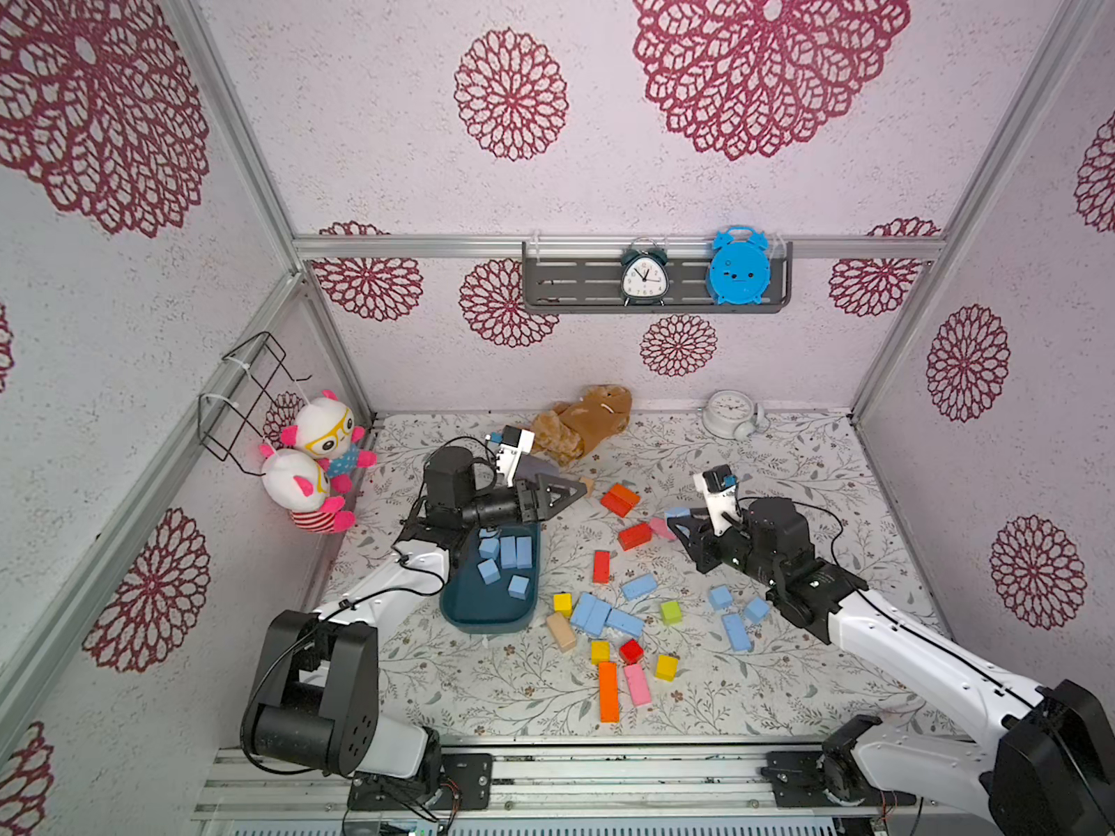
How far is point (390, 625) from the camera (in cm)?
52.2
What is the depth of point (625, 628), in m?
0.90
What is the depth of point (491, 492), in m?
0.74
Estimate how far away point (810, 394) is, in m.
1.25
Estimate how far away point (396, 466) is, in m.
1.15
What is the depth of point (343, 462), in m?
1.03
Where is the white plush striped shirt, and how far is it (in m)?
(291, 480), 0.842 m
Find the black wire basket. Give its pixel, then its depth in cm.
(244, 384), 80.0 cm
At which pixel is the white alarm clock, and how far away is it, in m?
(730, 413), 1.196 m
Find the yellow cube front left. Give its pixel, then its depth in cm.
(600, 652), 85.7 cm
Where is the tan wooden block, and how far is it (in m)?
(559, 626), 0.889 m
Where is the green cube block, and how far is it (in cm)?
(671, 611), 90.4 cm
